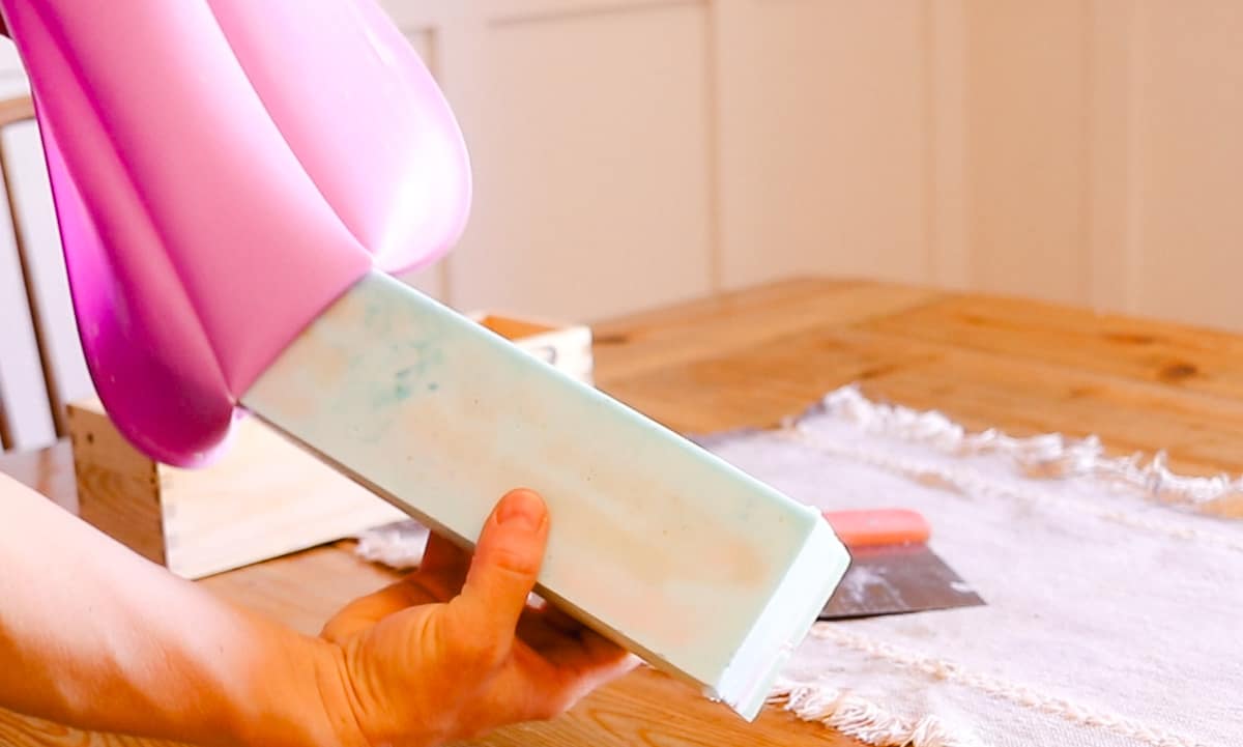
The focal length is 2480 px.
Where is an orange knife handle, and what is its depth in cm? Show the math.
Pixel: (878, 527)
Opposite edges: (829, 523), (931, 528)
Apparent size = √((931 - 829)² + (528 - 523)²) = 102 px
Actual size ≈ 5.0 cm
Depth = focal length · actual size / apparent size = 2480 · 5.0 / 102 = 121.6 cm
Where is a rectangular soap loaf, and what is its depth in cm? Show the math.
Pixel: (590, 472)
Opposite edges: (302, 338), (809, 627)
Apparent size = √((809 - 302)² + (627 - 338)²) = 584 px
Actual size ≈ 21.9 cm
Depth = focal length · actual size / apparent size = 2480 · 21.9 / 584 = 93.0 cm
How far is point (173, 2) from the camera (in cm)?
93.8
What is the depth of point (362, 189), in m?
0.99
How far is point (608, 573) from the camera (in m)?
0.92
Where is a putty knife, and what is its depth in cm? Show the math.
Pixel: (891, 567)
Opposite edges: (825, 516), (981, 604)
Apparent size = √((981 - 825)² + (604 - 516)²) = 179 px
Actual size ≈ 8.5 cm
Depth = focal length · actual size / apparent size = 2480 · 8.5 / 179 = 117.8 cm
